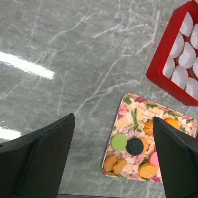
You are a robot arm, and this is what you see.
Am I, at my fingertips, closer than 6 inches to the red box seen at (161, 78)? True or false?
false
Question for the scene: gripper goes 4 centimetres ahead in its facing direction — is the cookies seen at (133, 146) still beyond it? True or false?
true
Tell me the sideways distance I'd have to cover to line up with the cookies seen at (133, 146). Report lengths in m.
0.041 right
